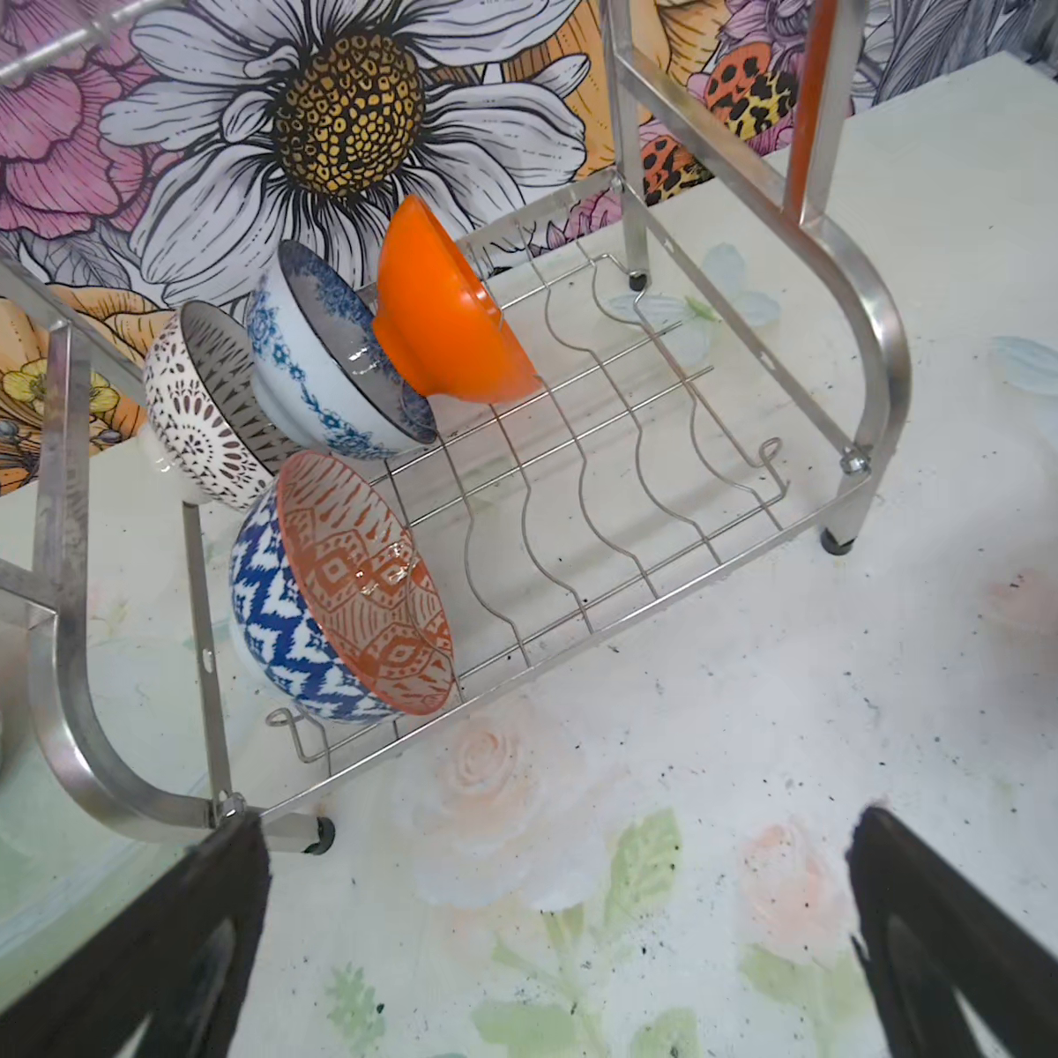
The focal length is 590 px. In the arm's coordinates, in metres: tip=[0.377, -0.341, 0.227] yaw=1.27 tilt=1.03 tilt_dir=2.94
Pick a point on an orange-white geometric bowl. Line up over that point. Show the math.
Orange-white geometric bowl: pixel (359, 587)
Going straight down, the gripper lands at: (635, 884)
Offset right in the picture ≈ -0.127 m
Offset up in the picture ≈ 0.123 m
Picture right, in the arm's axes = (cos(yaw), sin(yaw)) = (cos(1.27), sin(1.27)) = (0.296, 0.955)
Picture up, in the arm's axes = (-sin(yaw), cos(yaw)) = (-0.955, 0.296)
Move = offset right · picture right + offset up · picture up = -0.127 · (0.296, 0.955) + 0.123 · (-0.955, 0.296) = (-0.155, -0.085) m
Target = tip + move = (0.377, -0.341) + (-0.155, -0.085) = (0.222, -0.426) m
Distance to move = √((-0.155)² + (-0.085)²) = 0.177 m
Lined up before the move (within 0.02 m)? 0.177 ≥ 0.02, so no
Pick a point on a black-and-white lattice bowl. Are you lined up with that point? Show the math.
Black-and-white lattice bowl: pixel (196, 404)
Going straight down, the gripper lands at: (635, 884)
Offset right in the picture ≈ -0.170 m
Offset up in the picture ≈ 0.169 m
Picture right, in the arm's axes = (cos(yaw), sin(yaw)) = (cos(1.27), sin(1.27)) = (0.296, 0.955)
Picture up, in the arm's axes = (-sin(yaw), cos(yaw)) = (-0.955, 0.296)
Move = offset right · picture right + offset up · picture up = -0.170 · (0.296, 0.955) + 0.169 · (-0.955, 0.296) = (-0.212, -0.112) m
Target = tip + move = (0.377, -0.341) + (-0.212, -0.112) = (0.165, -0.453) m
Distance to move = √((-0.212)² + (-0.112)²) = 0.240 m
Lined up (within 0.02 m)? 0.240 ≥ 0.02, so no
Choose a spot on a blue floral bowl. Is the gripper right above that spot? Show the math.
Blue floral bowl: pixel (324, 367)
Going straight down, the gripper lands at: (635, 884)
Offset right in the picture ≈ -0.114 m
Offset up in the picture ≈ 0.183 m
Picture right, in the arm's axes = (cos(yaw), sin(yaw)) = (cos(1.27), sin(1.27)) = (0.296, 0.955)
Picture up, in the arm's axes = (-sin(yaw), cos(yaw)) = (-0.955, 0.296)
Move = offset right · picture right + offset up · picture up = -0.114 · (0.296, 0.955) + 0.183 · (-0.955, 0.296) = (-0.209, -0.055) m
Target = tip + move = (0.377, -0.341) + (-0.209, -0.055) = (0.168, -0.396) m
Distance to move = √((-0.209)² + (-0.055)²) = 0.216 m
Lined up (within 0.02 m)? 0.216 ≥ 0.02, so no
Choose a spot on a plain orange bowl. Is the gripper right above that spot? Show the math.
Plain orange bowl: pixel (443, 311)
Going straight down, the gripper lands at: (635, 884)
Offset right in the picture ≈ -0.065 m
Offset up in the picture ≈ 0.212 m
Picture right, in the arm's axes = (cos(yaw), sin(yaw)) = (cos(1.27), sin(1.27)) = (0.296, 0.955)
Picture up, in the arm's axes = (-sin(yaw), cos(yaw)) = (-0.955, 0.296)
Move = offset right · picture right + offset up · picture up = -0.065 · (0.296, 0.955) + 0.212 · (-0.955, 0.296) = (-0.222, 0.001) m
Target = tip + move = (0.377, -0.341) + (-0.222, 0.001) = (0.155, -0.340) m
Distance to move = √((-0.222)² + 0.001²) = 0.222 m
Lined up (within 0.02 m)? 0.222 ≥ 0.02, so no
